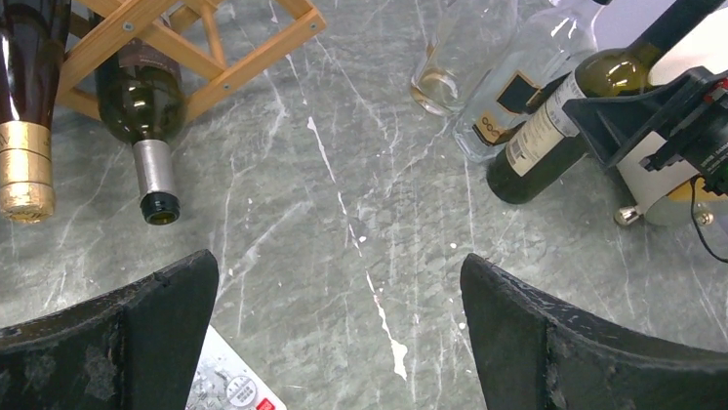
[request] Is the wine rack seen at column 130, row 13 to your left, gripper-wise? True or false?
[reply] true
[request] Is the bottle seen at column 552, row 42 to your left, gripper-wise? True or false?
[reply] false
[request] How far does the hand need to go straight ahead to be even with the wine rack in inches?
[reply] 9.1 inches
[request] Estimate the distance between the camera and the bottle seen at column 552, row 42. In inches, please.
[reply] 16.7 inches
